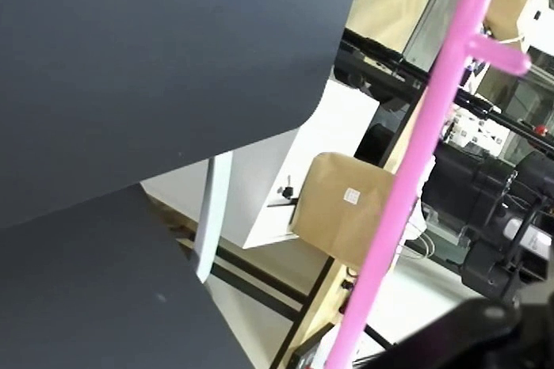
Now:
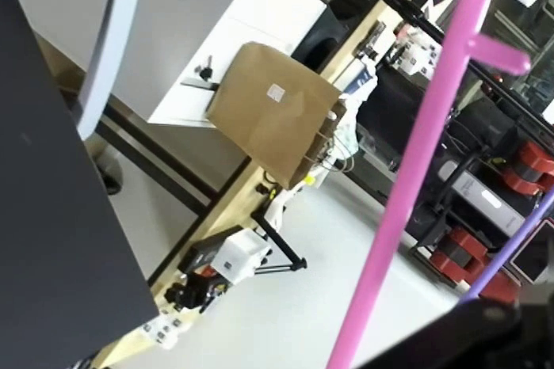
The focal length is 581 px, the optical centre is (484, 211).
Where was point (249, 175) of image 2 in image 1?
[334, 274]
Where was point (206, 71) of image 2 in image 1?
[287, 190]
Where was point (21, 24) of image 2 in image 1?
[140, 195]
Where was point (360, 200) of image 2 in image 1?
[430, 271]
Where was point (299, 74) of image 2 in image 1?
[369, 174]
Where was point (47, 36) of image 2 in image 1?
[143, 187]
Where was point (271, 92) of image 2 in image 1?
[347, 196]
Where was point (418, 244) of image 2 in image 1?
hidden
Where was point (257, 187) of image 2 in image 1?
[342, 284]
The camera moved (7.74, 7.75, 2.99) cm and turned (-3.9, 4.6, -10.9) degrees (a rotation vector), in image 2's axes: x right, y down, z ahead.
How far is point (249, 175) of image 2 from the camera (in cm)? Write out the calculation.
Match in image 1: (334, 274)
Lens distortion: small
Corrected for the turn = (334, 274) rotated by (3.9, -4.6, 10.9) degrees = (278, 201)
Disparity in x = 278 - 249 = 29 px
Pixels from centre = 278 - 484 = -206 px
Depth = (focal length * move right - pixels from centre * move ahead) / disparity = (581 * 7.74 - (-206) * 2.99) / 29 = (4496.94 - (-615.94)) / 29 = 5112.88 / 29 = 176.3 cm
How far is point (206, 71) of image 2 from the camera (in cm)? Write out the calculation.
Match in image 1: (287, 190)
Lens distortion: small
Corrected for the turn = (287, 190) rotated by (3.9, -4.6, 10.9) degrees = (244, 106)
Disparity in x = 244 - 206 = 38 px
Pixels from centre = 244 - 484 = -240 px
Depth = (focal length * move right - pixels from centre * move ahead) / disparity = (581 * 7.74 - (-240) * 2.99) / 38 = (4496.94 - (-717.6)) / 38 = 5214.54 / 38 = 137.2 cm
